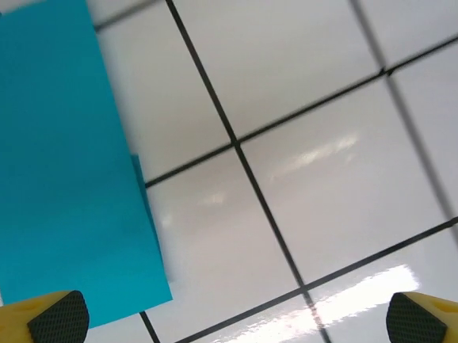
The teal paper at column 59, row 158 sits 15.2 centimeters from the gripper's fingertips.
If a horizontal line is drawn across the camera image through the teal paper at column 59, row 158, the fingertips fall below it.
